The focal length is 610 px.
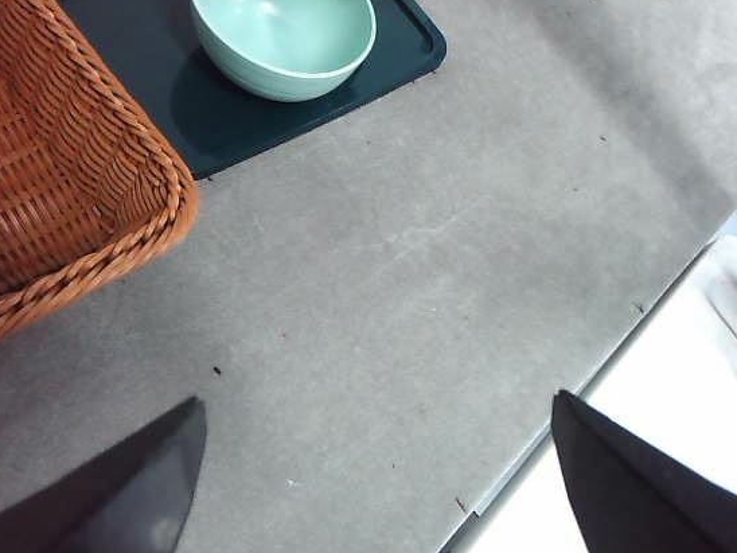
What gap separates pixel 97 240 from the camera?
33.6 cm

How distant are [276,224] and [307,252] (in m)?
0.027

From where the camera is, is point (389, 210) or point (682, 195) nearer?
point (389, 210)

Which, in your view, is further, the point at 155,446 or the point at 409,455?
the point at 409,455

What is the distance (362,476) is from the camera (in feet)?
1.127

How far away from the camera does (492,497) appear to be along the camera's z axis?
0.369 meters

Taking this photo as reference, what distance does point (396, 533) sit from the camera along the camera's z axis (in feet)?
1.109

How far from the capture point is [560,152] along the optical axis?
0.508 meters

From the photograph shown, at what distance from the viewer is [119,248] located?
0.929 ft

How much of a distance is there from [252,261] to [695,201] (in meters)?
0.409

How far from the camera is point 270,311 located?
364 millimetres

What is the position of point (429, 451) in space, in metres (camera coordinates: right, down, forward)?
(0.036, 0.104, 0.363)

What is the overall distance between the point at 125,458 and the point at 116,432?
23.6 centimetres

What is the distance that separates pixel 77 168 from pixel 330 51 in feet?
0.619

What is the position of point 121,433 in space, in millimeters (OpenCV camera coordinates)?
(-123, 79, 311)

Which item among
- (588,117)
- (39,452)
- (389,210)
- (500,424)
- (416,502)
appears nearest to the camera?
(39,452)

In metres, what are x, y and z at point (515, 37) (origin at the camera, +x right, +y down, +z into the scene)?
(0.134, -0.218, 0.550)

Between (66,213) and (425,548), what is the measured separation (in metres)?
0.268

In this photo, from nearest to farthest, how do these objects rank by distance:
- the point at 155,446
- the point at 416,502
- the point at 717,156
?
the point at 155,446 → the point at 416,502 → the point at 717,156

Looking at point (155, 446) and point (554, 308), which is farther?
point (554, 308)

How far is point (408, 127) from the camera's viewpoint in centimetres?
46.0

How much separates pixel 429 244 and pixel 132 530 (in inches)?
13.53

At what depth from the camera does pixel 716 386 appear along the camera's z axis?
1.519 ft
